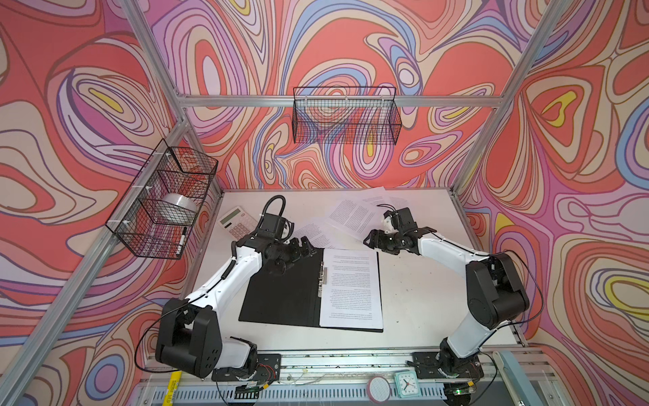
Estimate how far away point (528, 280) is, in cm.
83.1
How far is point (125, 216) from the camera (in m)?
0.64
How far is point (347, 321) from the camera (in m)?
0.84
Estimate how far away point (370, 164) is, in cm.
117.9
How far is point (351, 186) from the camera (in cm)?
127.8
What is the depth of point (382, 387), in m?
0.67
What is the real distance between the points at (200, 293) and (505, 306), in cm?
57.8
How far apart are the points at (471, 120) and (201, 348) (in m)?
1.17
